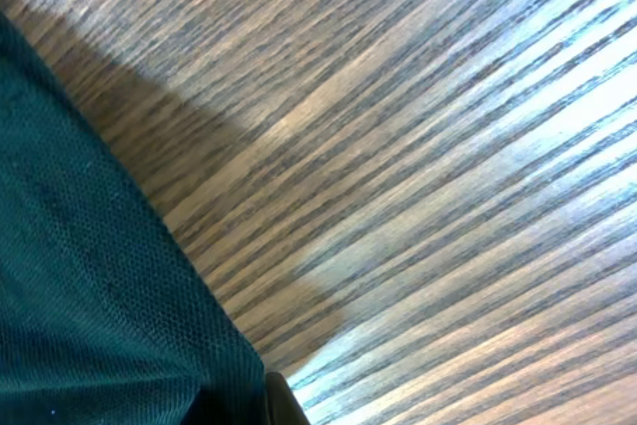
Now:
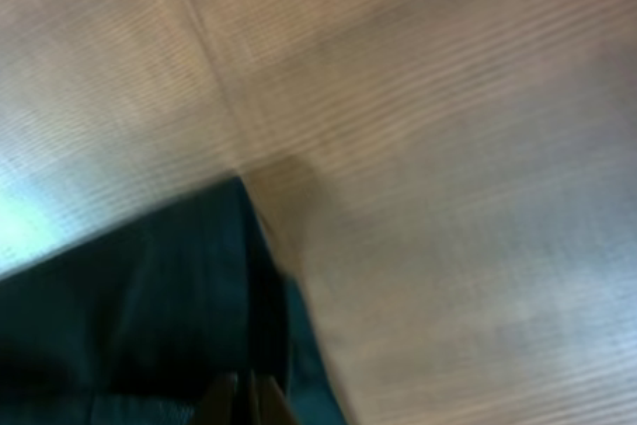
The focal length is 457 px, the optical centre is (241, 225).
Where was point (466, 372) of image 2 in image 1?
[239, 39]
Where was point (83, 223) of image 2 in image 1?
out of view
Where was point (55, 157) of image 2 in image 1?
out of view
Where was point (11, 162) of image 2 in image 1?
out of view
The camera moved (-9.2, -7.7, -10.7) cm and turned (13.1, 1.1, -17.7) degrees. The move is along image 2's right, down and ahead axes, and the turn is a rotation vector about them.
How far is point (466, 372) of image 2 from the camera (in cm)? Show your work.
In image 1: (239, 39)
Lens distortion: small
Without the rotation = (239, 39) rotated by (-13.1, -1.1, 17.7) degrees = (268, 157)
Parallax in y = 157 - 372 = -215 px
Pixels from centre = 157 - 225 = -68 px
Depth = (focal length * move down - pixels from centre * move ahead) / parallax = (457 * (-7.7) - (-68) * (-10.7)) / (-215) = (-3518.9 - 727.6) / (-215) = -4246.5 / (-215) = 19.8 cm
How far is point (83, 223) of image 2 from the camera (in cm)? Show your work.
In image 1: out of view, so can't triangulate
Depth by eye: about 20.8 cm
